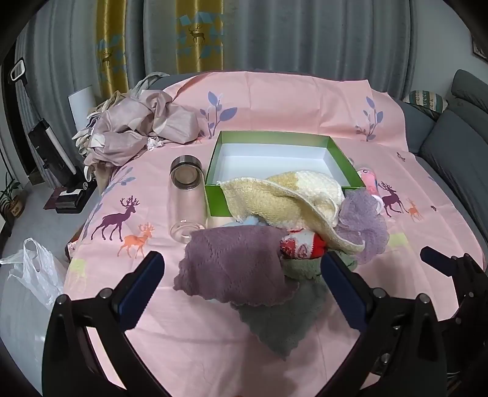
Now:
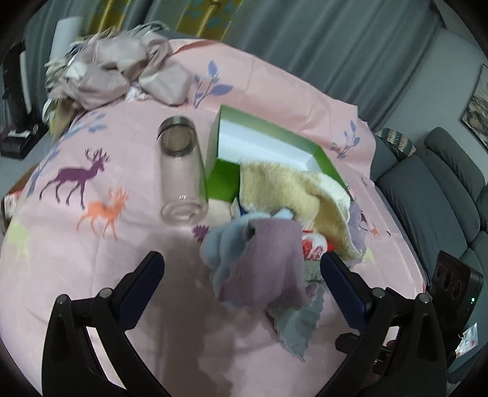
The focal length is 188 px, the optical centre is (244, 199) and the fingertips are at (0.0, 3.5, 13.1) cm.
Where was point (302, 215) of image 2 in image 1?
[274, 218]
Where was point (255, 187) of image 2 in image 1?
[235, 201]
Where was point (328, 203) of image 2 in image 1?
[302, 200]
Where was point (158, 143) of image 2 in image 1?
[172, 181]
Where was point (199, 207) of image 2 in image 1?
[199, 225]
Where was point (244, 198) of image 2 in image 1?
[231, 212]
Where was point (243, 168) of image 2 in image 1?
[222, 188]
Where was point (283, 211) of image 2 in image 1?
[248, 218]
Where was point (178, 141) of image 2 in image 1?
[188, 176]
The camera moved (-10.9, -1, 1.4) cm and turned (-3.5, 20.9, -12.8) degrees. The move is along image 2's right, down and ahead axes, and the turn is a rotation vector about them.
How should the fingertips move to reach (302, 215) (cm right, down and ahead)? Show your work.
Same point in image 1: (274, 218)
Lens distortion: small
With the camera's turn undone = (274, 218) rotated by (3.5, -20.9, 12.8) degrees = (201, 205)
Parallax in x = 201 - 302 = -101 px
Pixels from centre = 201 - 244 = -43 px
Depth = (focal length · move right - pixels from centre · move ahead) / parallax = (188 · (-10.9) - (-43) · 1.4) / (-101) = (-2049.2 - (-60.2)) / (-101) = -1989 / (-101) = 19.7 cm
Right of the camera ≈ 6.3 cm
Down from the camera ≈ 1.7 cm
From the fingertips = (right, down, depth) - fingertips = (6.3, 1.7, 19.7) - (0.0, 3.5, 13.1) = (6.3, -1.8, 6.6) cm
If I closed now, would that point be between the fingertips? no
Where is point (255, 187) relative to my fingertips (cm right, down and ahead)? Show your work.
Same point in image 1: (235, 201)
Lens distortion: small
With the camera's turn undone = (235, 201) rotated by (3.5, -20.9, 12.8) degrees = (163, 179)
Parallax in x = 163 - 255 = -92 px
Pixels from centre = 163 - 244 = -81 px
Depth = (focal length · move right - pixels from centre · move ahead) / parallax = (188 · (-10.9) - (-81) · 1.4) / (-92) = (-2049.2 - (-113.4)) / (-92) = -1935.8 / (-92) = 21.0 cm
Right of the camera = (x - centre x) · depth / focal length = (255 - 244) · 21.0 / 188 = 1.2 cm
Down from the camera = (y - centre y) · depth / focal length = (187 - 199) · 21.0 / 188 = -1.3 cm
From the fingertips = (right, down, depth) - fingertips = (1.2, -1.3, 21.0) - (0.0, 3.5, 13.1) = (1.2, -4.8, 7.9) cm
If I closed now, would that point be between the fingertips? no
